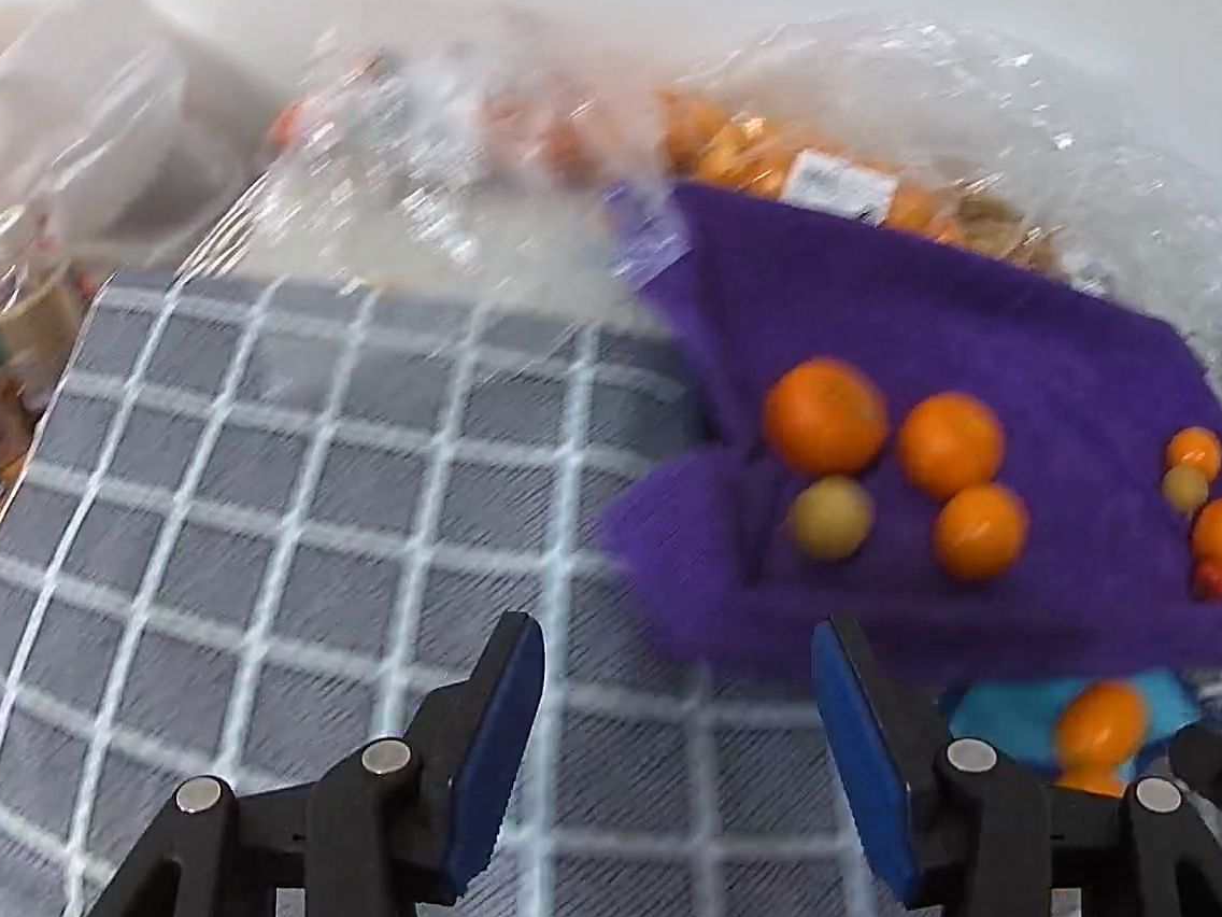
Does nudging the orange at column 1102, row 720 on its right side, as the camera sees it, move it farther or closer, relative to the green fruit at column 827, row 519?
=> closer
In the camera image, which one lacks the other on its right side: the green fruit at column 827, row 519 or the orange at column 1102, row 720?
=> the orange
